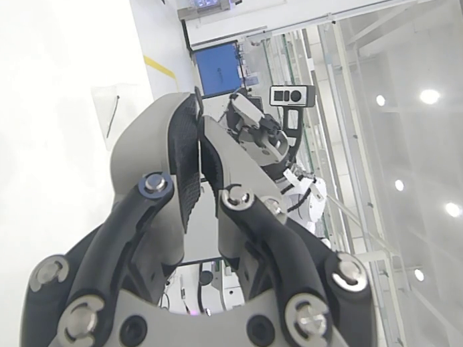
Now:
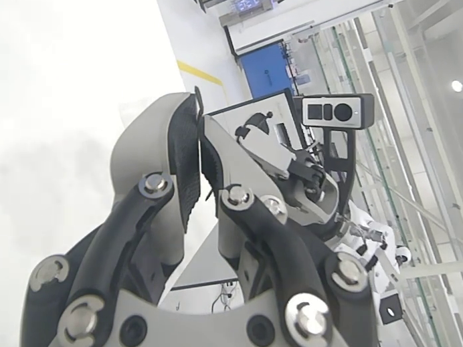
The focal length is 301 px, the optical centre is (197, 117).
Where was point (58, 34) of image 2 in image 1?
[35, 18]
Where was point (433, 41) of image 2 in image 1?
[365, 59]
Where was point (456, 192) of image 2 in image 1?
[371, 193]
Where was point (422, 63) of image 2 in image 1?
[353, 76]
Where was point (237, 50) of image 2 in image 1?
[192, 45]
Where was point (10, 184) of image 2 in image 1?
out of view
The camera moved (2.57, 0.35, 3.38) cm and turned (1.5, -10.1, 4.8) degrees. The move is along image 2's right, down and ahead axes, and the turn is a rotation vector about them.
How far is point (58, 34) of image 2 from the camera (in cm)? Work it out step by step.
In image 1: (35, 18)
Lens distortion: small
Corrected for the turn = (35, 18) rotated by (-1.5, 10.1, -4.8) degrees = (92, 44)
Parallax in x = 92 - 58 = 34 px
Pixels from centre = 92 - 197 = -105 px
Depth = (focal length × move right - pixels from centre × move ahead) / parallax = (301 × 2.57 - (-105) × 3.38) / 34 = (773.57 - (-354.9)) / 34 = 1128.47 / 34 = 33.2 cm
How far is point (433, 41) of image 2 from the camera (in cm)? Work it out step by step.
In image 1: (365, 59)
Lens distortion: small
Corrected for the turn = (365, 59) rotated by (-1.5, 10.1, -4.8) degrees = (436, 43)
Parallax in x = 436 - 433 = 3 px, too small to triangulate
Depth ≈ 415.6 cm
